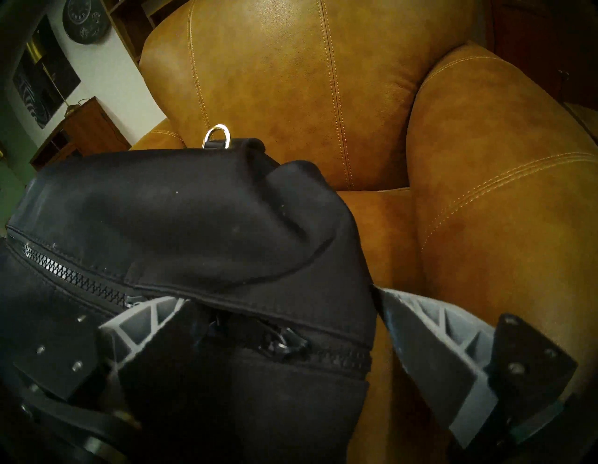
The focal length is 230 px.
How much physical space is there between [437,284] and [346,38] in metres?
0.386

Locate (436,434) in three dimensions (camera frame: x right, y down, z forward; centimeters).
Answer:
(12.7, 18.8, 15.8)

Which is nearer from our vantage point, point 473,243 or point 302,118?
point 473,243

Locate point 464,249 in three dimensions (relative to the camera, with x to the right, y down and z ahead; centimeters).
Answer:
(14.2, 1.9, 17.7)

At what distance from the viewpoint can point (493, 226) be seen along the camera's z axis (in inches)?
6.25

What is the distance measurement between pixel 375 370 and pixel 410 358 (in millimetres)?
178

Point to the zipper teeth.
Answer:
(74, 274)

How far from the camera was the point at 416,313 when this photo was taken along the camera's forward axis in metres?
0.077

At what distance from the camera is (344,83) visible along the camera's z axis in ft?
1.190

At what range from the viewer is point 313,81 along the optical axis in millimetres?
372

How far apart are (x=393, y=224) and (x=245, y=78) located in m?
0.376

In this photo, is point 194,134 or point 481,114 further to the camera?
point 194,134

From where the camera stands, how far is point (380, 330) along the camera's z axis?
24.5cm

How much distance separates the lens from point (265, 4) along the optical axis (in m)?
0.341

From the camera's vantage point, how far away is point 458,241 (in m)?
0.187

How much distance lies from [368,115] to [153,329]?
42.4cm

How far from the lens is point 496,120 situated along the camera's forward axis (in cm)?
20.2

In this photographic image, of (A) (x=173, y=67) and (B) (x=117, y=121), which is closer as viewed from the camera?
(A) (x=173, y=67)
